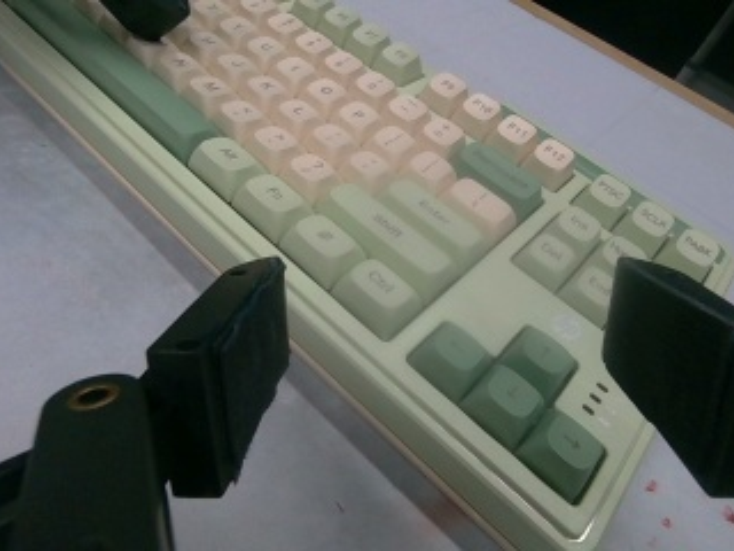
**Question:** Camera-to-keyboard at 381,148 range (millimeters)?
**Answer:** 190 mm

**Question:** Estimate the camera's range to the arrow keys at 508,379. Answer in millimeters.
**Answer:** 133 mm

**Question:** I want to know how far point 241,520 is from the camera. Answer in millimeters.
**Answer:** 127 mm

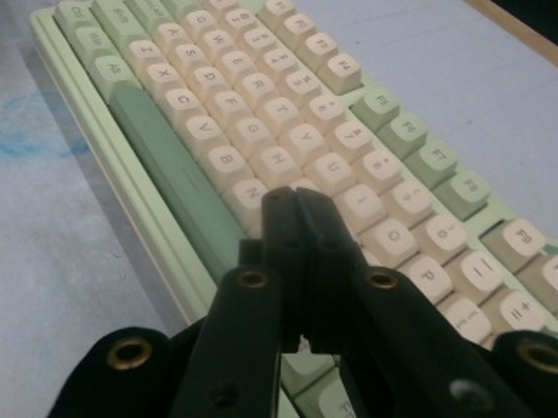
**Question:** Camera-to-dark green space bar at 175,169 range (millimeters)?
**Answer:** 145 mm

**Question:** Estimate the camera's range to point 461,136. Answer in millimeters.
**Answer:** 250 mm

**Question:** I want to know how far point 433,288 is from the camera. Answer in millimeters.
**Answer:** 139 mm

